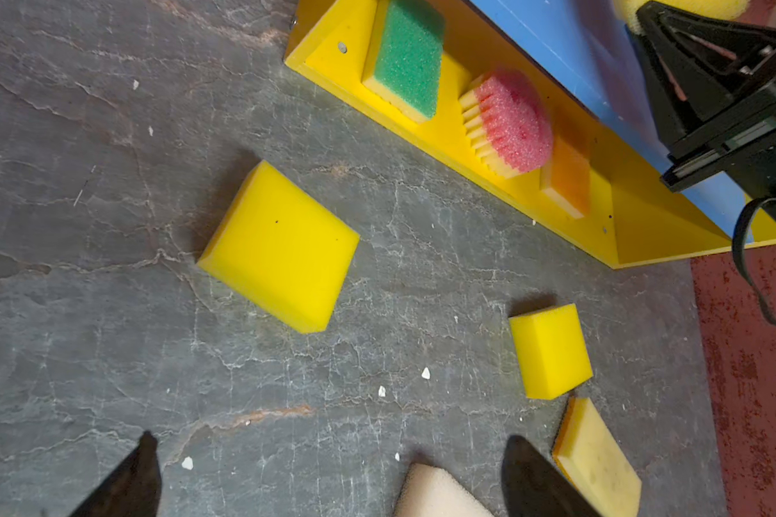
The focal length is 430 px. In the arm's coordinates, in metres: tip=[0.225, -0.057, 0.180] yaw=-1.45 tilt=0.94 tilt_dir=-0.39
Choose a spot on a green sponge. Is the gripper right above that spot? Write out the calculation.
Green sponge: at (406, 39)
Going straight down, the gripper lands at: (143, 410)
Gap right in the image ≈ 0.180 m
Gap up in the image ≈ 0.280 m
Image right, in the arm's axes = (cos(yaw), sin(yaw)) = (cos(-1.45), sin(-1.45)) = (0.121, -0.993)
Image up, in the arm's axes = (-sin(yaw), cos(yaw)) = (0.993, 0.121)
Move = gap right * image right + gap up * image up = 0.180 * (0.121, -0.993) + 0.280 * (0.993, 0.121) = (0.300, -0.145) m
New position = tip + move = (0.225, -0.057) + (0.300, -0.145) = (0.525, -0.202) m
Distance to move = sqrt(0.300^2 + (-0.145)^2) = 0.333 m
Lined up (within 0.02 m)? 0.333 >= 0.02, so no
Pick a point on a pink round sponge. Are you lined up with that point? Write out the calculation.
Pink round sponge: at (509, 130)
Going straight down, the gripper lands at: (143, 410)
Gap right in the image ≈ 0.292 m
Gap up in the image ≈ 0.220 m
Image right, in the arm's axes = (cos(yaw), sin(yaw)) = (cos(-1.45), sin(-1.45)) = (0.121, -0.993)
Image up, in the arm's axes = (-sin(yaw), cos(yaw)) = (0.993, 0.121)
Move = gap right * image right + gap up * image up = 0.292 * (0.121, -0.993) + 0.220 * (0.993, 0.121) = (0.254, -0.263) m
New position = tip + move = (0.225, -0.057) + (0.254, -0.263) = (0.479, -0.320) m
Distance to move = sqrt(0.254^2 + (-0.263)^2) = 0.366 m
Lined up (within 0.02 m)? 0.366 >= 0.02, so no
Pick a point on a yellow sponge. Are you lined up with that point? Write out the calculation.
Yellow sponge: at (278, 253)
Going straight down, the gripper lands at: (143, 410)
Gap right in the image ≈ 0.061 m
Gap up in the image ≈ 0.082 m
Image right, in the arm's axes = (cos(yaw), sin(yaw)) = (cos(-1.45), sin(-1.45)) = (0.121, -0.993)
Image up, in the arm's axes = (-sin(yaw), cos(yaw)) = (0.993, 0.121)
Move = gap right * image right + gap up * image up = 0.061 * (0.121, -0.993) + 0.082 * (0.993, 0.121) = (0.089, -0.051) m
New position = tip + move = (0.225, -0.057) + (0.089, -0.051) = (0.314, -0.108) m
Distance to move = sqrt(0.089^2 + (-0.051)^2) = 0.103 m
Lined up (within 0.02 m)? 0.103 >= 0.02, so no
